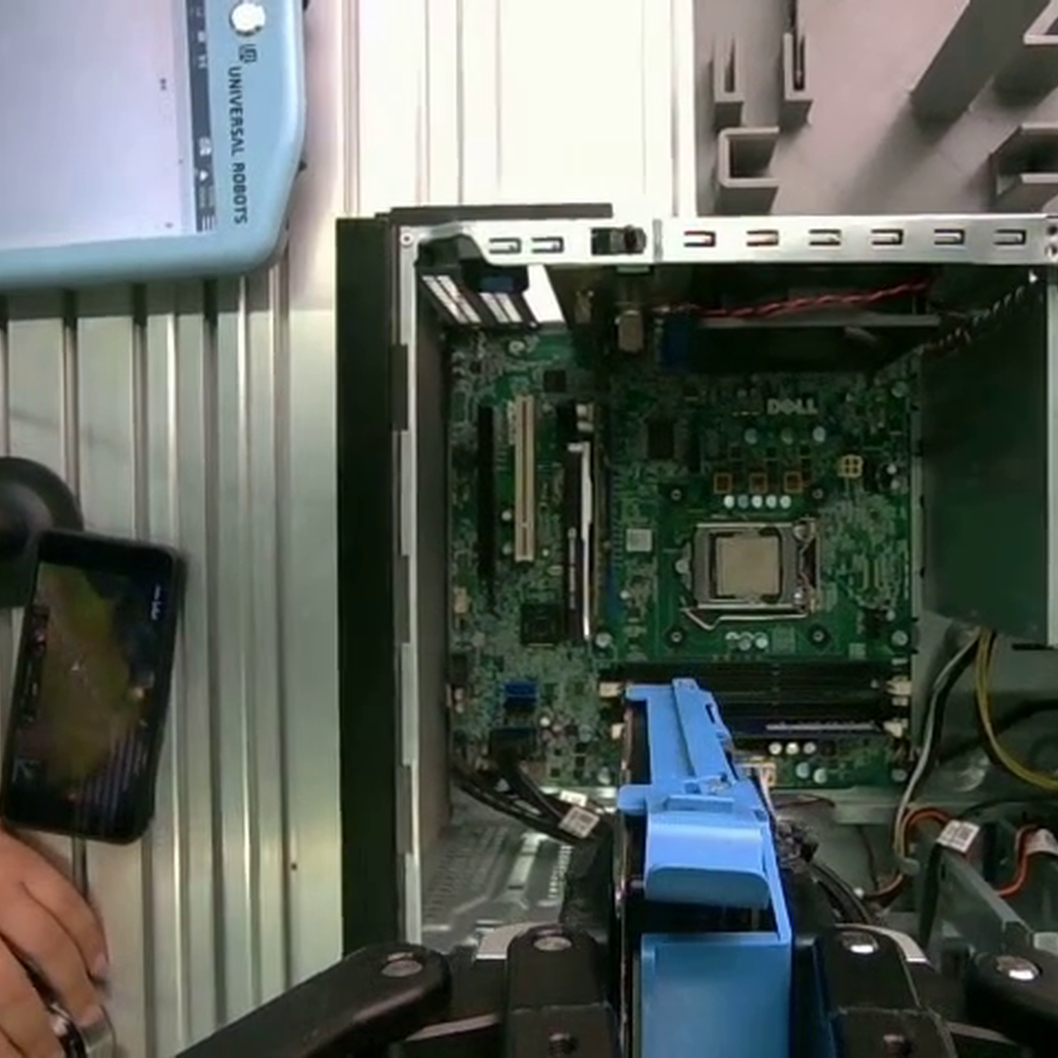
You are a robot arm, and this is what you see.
What is the longest measurement of the phone @ x=89, y=710 in inches? No need to be exact. Number only.
6
Could you tell me the width of the phone @ x=89, y=710 in inches? No need to be exact. Number only.
3
If you measured straight from the motherboard @ x=657, y=523 to the phone @ x=89, y=710 with a ruler, what would you get in inches? No need to be exact. Number only.
13
